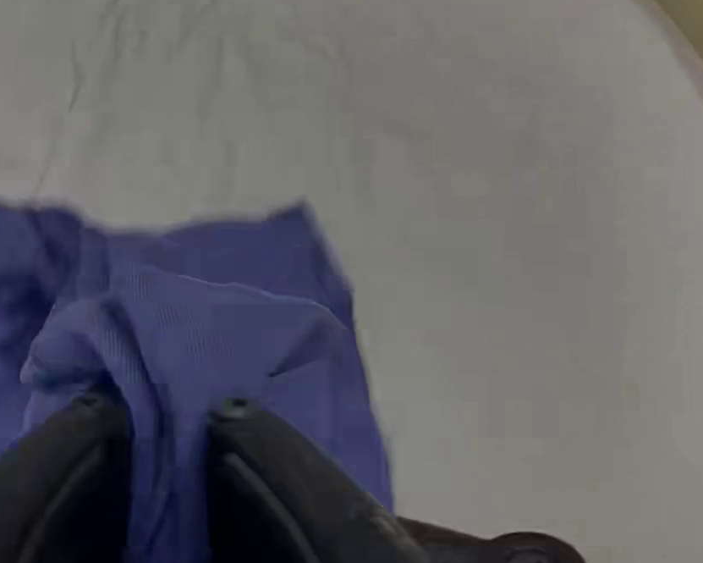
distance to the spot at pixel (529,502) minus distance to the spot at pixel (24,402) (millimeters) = 82
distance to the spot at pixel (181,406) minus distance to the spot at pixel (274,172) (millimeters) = -160
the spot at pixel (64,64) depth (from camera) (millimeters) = 243
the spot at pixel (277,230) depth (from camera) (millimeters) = 255
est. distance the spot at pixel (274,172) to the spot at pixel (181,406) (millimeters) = 186
